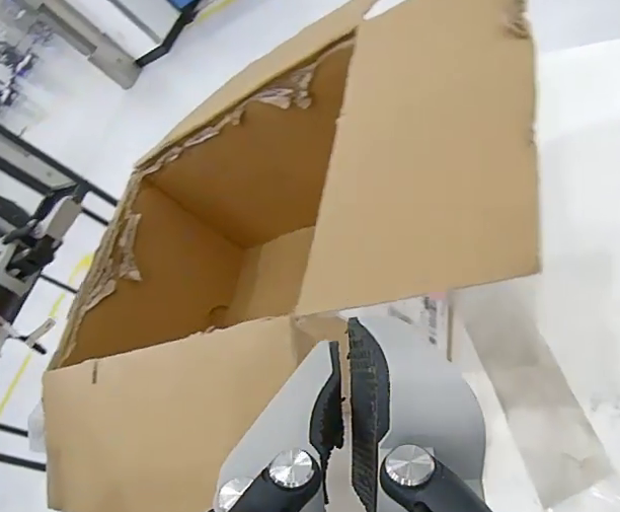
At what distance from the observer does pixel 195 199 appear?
0.573 meters

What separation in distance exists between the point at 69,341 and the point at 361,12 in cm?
38.0

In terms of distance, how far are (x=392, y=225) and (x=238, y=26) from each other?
3786 millimetres

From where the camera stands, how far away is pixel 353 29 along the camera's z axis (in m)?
0.375

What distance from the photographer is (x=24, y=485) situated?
2.492 meters

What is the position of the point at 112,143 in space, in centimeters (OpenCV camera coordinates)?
(-158.6, -86.2, 434.3)

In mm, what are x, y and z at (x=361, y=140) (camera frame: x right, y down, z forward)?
(27, -65, 296)

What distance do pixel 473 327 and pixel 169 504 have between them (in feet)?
0.777

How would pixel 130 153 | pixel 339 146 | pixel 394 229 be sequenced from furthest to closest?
1. pixel 130 153
2. pixel 339 146
3. pixel 394 229

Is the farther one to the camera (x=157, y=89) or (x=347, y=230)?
(x=157, y=89)

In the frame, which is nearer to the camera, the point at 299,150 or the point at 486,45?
the point at 486,45

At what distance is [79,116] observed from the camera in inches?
199.14

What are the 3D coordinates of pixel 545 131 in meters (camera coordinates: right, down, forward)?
(0.198, -0.108, 0.412)

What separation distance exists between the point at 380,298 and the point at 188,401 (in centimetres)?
14.0

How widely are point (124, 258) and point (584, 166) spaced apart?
430 millimetres

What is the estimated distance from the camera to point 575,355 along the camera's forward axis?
0.291 m

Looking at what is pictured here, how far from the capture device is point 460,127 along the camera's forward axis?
24.3cm

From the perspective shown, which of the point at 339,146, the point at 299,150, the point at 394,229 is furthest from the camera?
the point at 299,150

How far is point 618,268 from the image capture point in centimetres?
30.3

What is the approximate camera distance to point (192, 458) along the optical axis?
0.908ft

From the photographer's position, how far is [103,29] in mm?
5004

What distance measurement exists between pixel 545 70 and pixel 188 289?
1.403 ft
